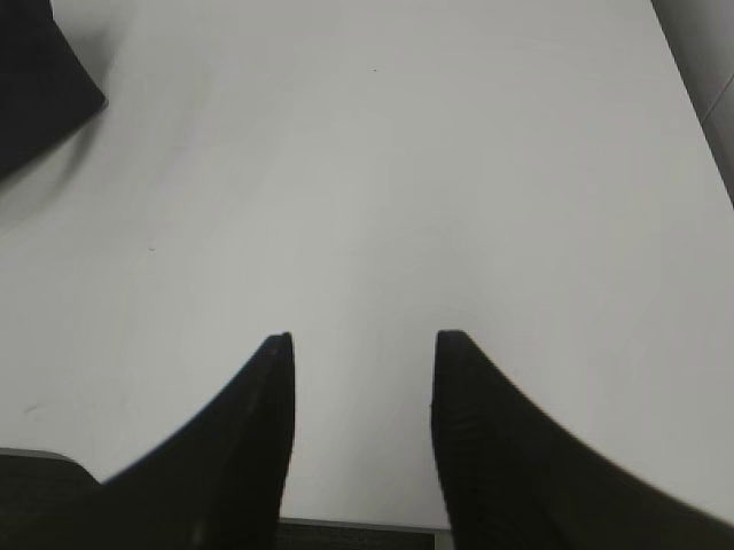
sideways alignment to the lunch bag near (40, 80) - Left by 8.9 inches.
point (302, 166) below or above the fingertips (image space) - Above.
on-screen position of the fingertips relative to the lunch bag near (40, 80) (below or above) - Below.
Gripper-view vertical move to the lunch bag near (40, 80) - Up.
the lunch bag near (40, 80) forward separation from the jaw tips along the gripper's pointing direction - 12.9 inches.
